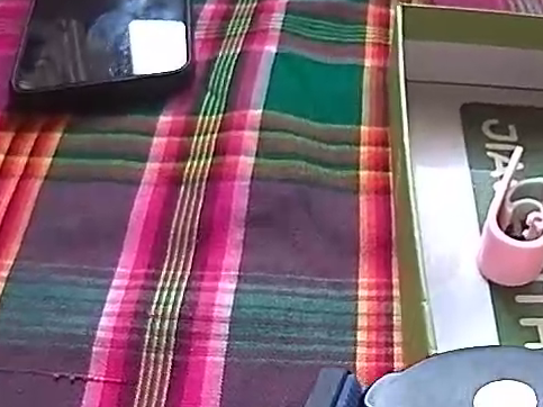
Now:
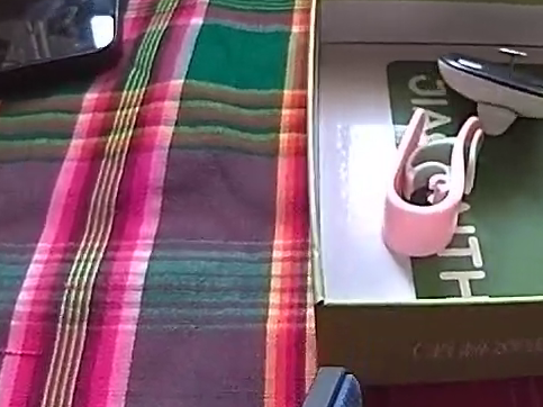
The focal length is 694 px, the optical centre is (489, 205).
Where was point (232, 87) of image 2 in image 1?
[309, 119]
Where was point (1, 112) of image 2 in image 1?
[71, 128]
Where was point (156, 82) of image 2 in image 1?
[233, 110]
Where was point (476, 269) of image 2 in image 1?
out of view
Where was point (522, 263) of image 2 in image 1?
out of view
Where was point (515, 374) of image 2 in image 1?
out of view
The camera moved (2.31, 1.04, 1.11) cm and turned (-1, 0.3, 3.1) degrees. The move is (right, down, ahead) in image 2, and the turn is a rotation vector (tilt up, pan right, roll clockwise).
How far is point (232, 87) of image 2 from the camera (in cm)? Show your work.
Match in image 1: (309, 119)
Lens distortion: too large to triangulate
Depth ~ 23.1 cm
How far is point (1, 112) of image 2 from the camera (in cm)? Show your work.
Match in image 1: (71, 128)
Lens distortion: too large to triangulate
Depth ~ 20.6 cm
